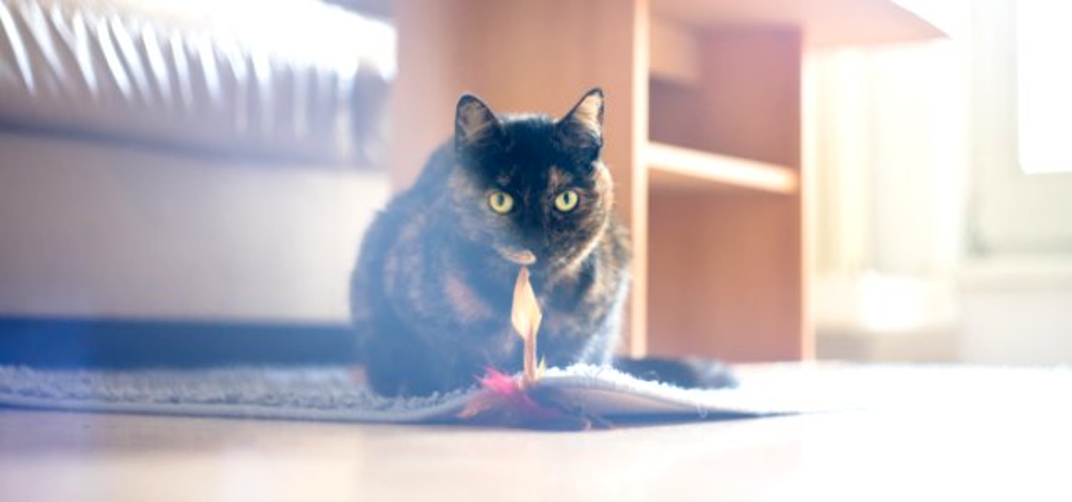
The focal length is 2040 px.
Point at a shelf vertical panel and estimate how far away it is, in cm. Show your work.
Position in the image: (729, 231)
Endpoints: (723, 355), (743, 27)
Apparent size = √((743 − 723)² + (355 − 27)²) = 329 px
Actual size ≈ 38.4 cm
Depth = focal length × actual size / apparent size = 2040 × 38.4 / 329 = 238.1 cm
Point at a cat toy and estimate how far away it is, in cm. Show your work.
Position in the image: (525, 385)
Endpoints: (522, 266), (530, 427)
Apparent size = √((530 − 522)² + (427 − 266)²) = 161 px
Actual size ≈ 11.3 cm
Depth = focal length × actual size / apparent size = 2040 × 11.3 / 161 = 143.2 cm
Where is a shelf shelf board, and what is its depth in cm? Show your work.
Position in the image: (714, 171)
Endpoints: (648, 163), (798, 181)
Apparent size = √((798 − 648)² + (181 − 163)²) = 151 px
Actual size ≈ 16.0 cm
Depth = focal length × actual size / apparent size = 2040 × 16.0 / 151 = 216.2 cm
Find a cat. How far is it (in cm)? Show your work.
Position in the image: (484, 253)
Endpoints: (363, 360), (607, 173)
Apparent size = √((607 − 363)² + (360 − 173)²) = 307 px
Actual size ≈ 22.9 cm
Depth = focal length × actual size / apparent size = 2040 × 22.9 / 307 = 152.2 cm
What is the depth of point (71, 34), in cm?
188.5
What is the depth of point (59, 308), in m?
1.921
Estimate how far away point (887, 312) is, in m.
2.988
